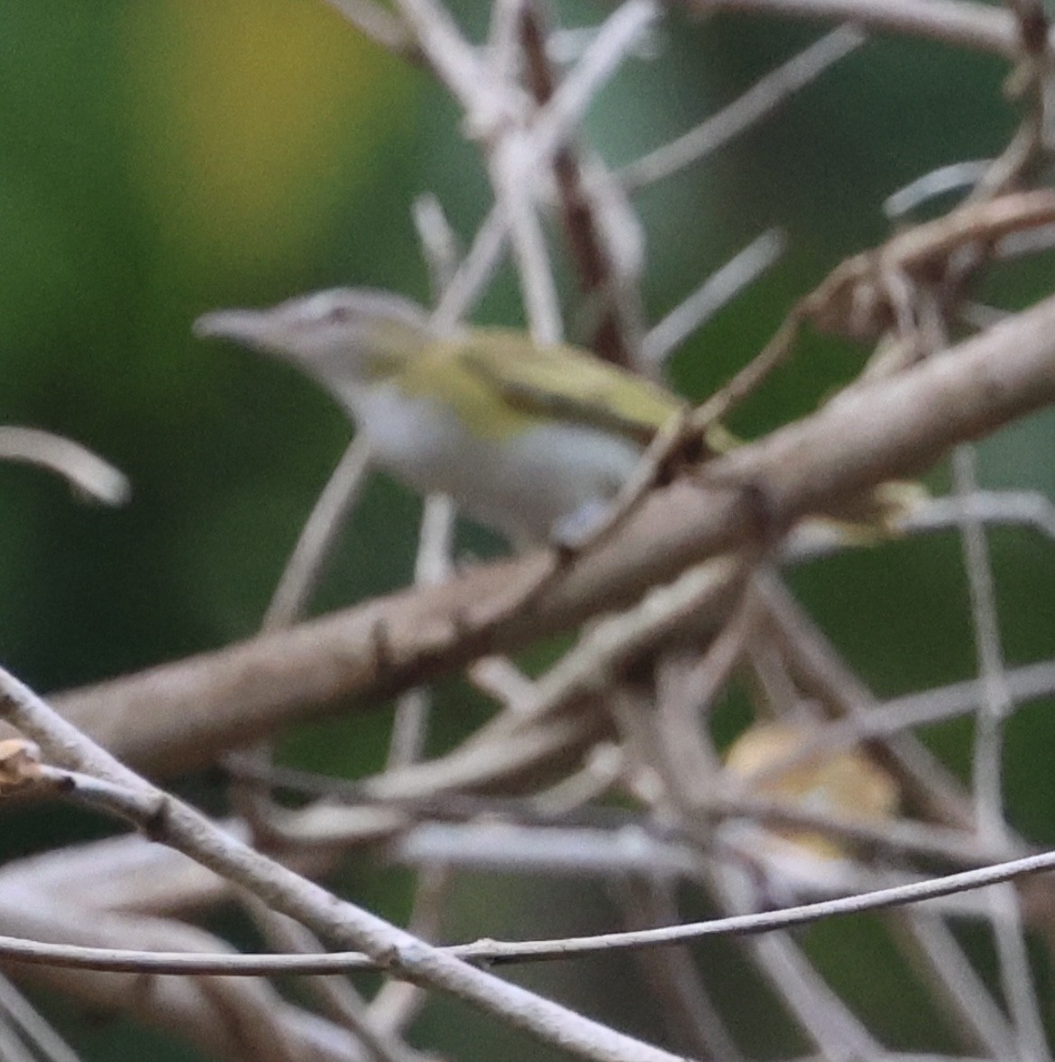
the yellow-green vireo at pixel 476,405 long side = 133 mm
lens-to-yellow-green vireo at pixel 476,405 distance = 514 mm
